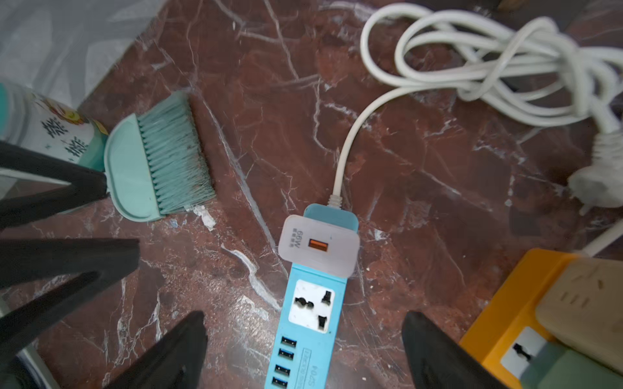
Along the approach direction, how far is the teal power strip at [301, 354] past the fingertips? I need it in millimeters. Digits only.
45
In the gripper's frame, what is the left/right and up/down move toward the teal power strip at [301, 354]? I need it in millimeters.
3 left, 103 down
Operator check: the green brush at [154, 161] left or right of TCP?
left
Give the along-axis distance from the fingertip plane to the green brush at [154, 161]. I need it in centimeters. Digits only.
17.1
